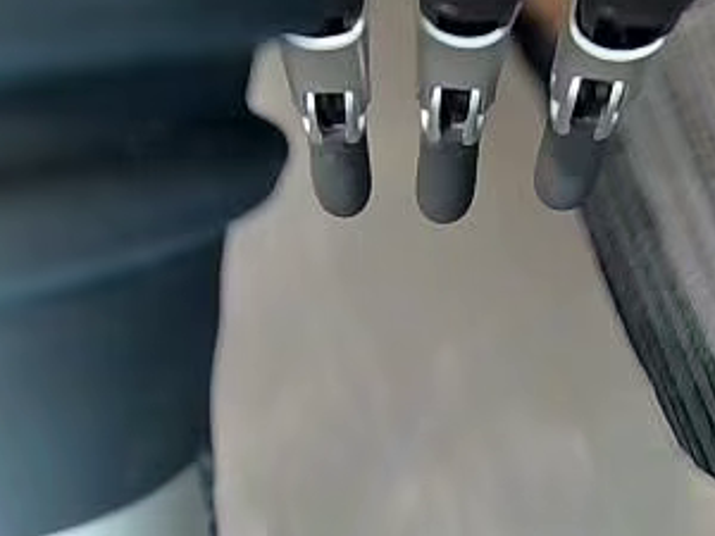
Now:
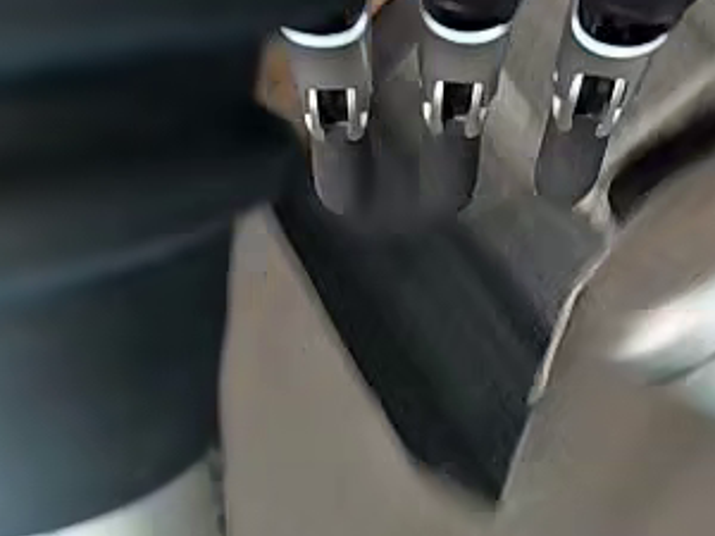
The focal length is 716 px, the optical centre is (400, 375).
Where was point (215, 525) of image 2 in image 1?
on the gripper
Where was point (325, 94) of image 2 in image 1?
on the gripper
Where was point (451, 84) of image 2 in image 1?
on the gripper
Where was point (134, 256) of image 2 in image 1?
on the gripper
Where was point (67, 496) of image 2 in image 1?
on the gripper
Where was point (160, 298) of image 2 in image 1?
on the gripper
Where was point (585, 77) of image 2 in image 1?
on the gripper
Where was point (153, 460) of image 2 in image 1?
on the gripper
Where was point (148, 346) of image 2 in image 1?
on the gripper
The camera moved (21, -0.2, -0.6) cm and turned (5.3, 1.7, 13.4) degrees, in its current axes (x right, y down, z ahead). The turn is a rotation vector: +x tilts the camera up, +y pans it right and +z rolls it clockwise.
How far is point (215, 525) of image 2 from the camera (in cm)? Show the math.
Match in image 1: it moves with the camera, so can't triangulate
Depth by eye ≈ 9.3 cm
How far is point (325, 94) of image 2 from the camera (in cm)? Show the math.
Match in image 1: it moves with the camera, so can't triangulate
Depth by eye ≈ 14.4 cm
